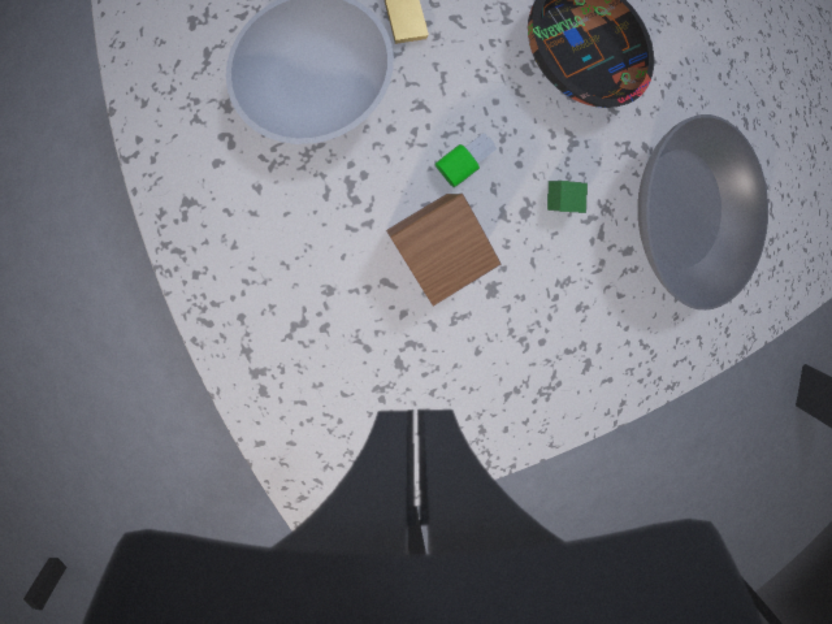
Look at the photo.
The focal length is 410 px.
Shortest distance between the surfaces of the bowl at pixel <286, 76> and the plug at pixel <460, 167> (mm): 46
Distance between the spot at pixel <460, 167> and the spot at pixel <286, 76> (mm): 111
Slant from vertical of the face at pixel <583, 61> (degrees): 90
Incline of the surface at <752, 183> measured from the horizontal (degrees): 66
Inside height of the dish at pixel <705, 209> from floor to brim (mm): 33
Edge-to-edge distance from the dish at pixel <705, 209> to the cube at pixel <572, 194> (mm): 34
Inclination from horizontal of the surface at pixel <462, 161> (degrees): 1
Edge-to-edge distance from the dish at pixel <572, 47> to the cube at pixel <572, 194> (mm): 47
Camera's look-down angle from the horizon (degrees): 72
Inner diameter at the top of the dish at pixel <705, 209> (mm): 128
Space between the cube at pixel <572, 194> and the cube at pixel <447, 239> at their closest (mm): 51
